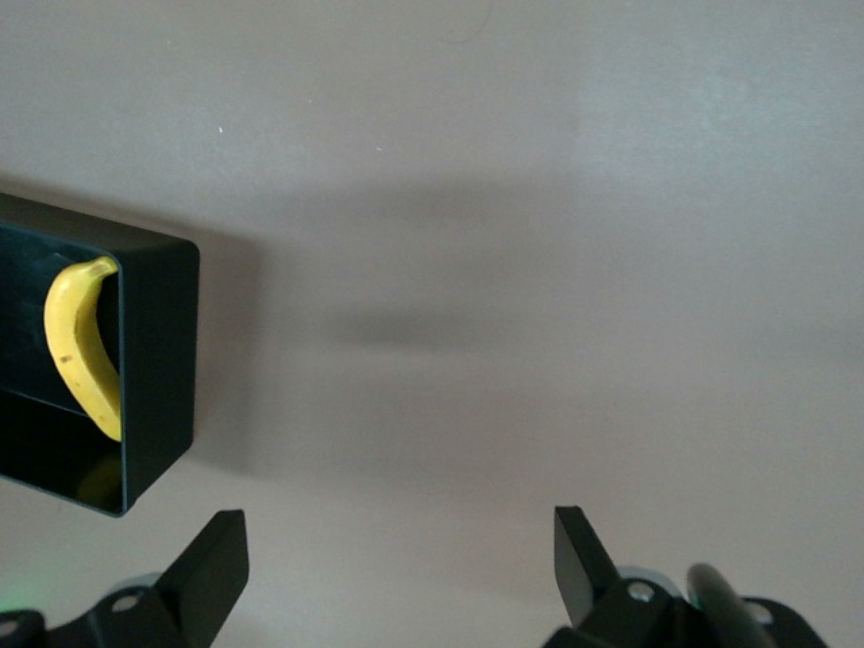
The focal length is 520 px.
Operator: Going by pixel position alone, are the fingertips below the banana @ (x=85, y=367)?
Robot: Yes.
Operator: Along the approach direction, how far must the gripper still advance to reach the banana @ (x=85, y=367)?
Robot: About 30.6 centimeters.
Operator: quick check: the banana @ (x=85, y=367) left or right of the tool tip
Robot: That's left.
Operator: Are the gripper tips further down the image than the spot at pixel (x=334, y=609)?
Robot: No.
